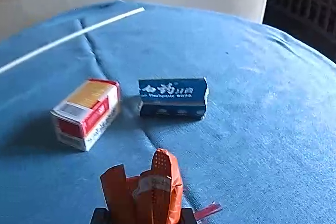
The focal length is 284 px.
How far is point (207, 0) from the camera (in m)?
0.767
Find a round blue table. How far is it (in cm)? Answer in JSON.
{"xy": [279, 150], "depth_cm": 32.0}
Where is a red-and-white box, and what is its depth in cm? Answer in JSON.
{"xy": [85, 114], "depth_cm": 31.3}
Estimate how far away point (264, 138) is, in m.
0.335
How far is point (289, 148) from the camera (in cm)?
32.1
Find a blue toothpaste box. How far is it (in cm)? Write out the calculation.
Position in the image: (173, 97)
Opposite edges: (140, 99), (206, 97)
Size in the image = sqrt((206 - 140)^2 + (99 - 97)^2) = 66 px
Real size: about 8.1 cm
Depth = focal length * real size / size in the image = 284 * 8.1 / 66 = 34.9 cm
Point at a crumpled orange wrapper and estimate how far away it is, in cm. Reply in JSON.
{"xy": [143, 220], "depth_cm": 10.9}
